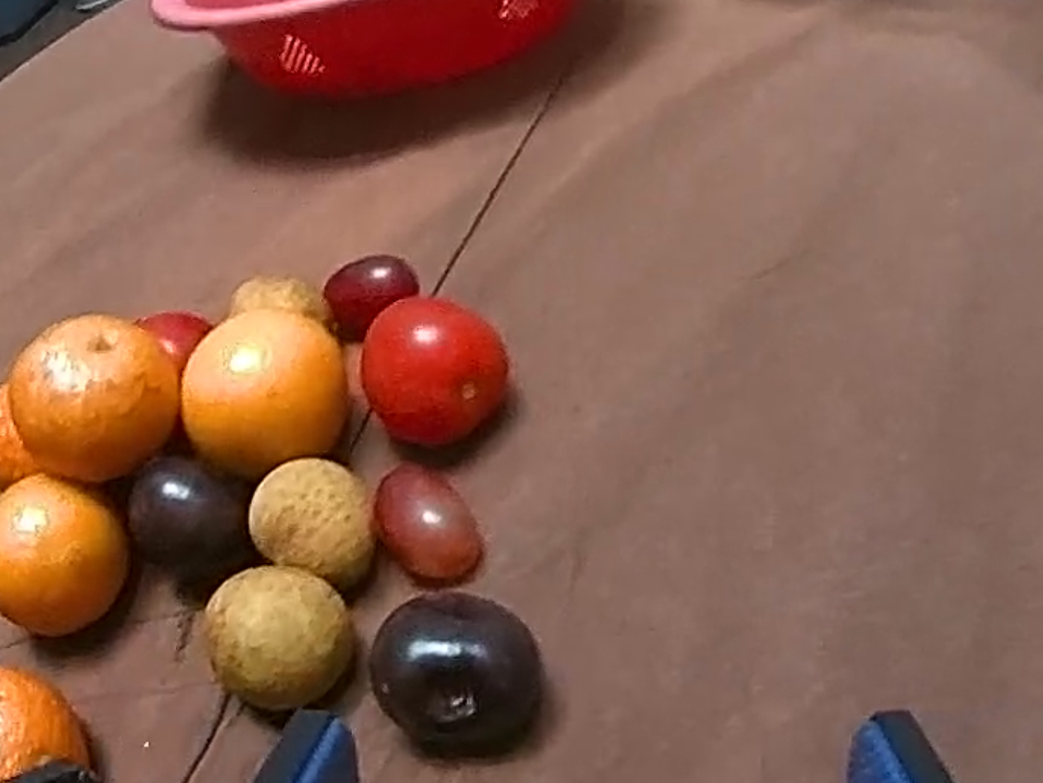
Looking at a transparency of this image from the side where it reads correctly, is the red plastic colander bowl at (352, 20) to the left or right?
Left.
Which vertical rule-of-thirds line is the red plastic colander bowl at (352, 20) farther from: right or left?
Right.
An arrow in the image starts at the small reddish oval tomato at (437, 363) and ends at the tan round fruit at (276, 630). Ignoring vertical movement, which way does it point, right or left?
Left.
Making a two-panel strip of the small reddish oval tomato at (437, 363) and the tan round fruit at (276, 630) arranged as they are in the photo, which panel goes on the left, the tan round fruit at (276, 630) or the small reddish oval tomato at (437, 363)?
The tan round fruit.
